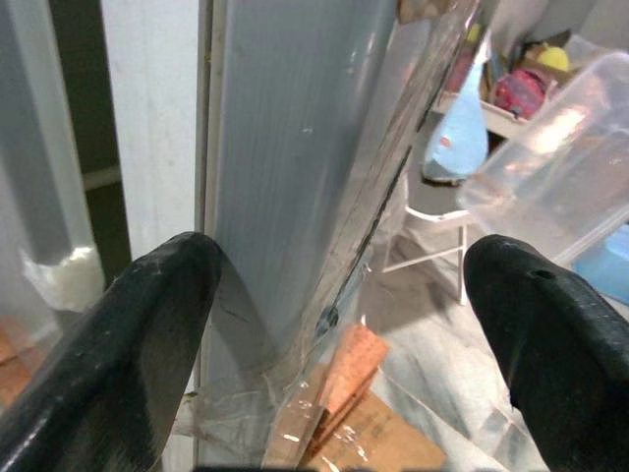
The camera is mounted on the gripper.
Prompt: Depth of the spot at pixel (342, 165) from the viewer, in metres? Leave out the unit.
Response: 0.08

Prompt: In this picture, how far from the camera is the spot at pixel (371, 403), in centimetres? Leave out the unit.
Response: 95

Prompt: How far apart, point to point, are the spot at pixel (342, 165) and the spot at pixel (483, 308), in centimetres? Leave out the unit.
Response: 5

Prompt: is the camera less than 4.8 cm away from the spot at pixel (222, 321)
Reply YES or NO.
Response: NO

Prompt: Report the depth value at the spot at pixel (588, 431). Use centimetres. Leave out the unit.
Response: 6

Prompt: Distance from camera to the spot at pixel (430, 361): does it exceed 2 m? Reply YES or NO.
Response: NO

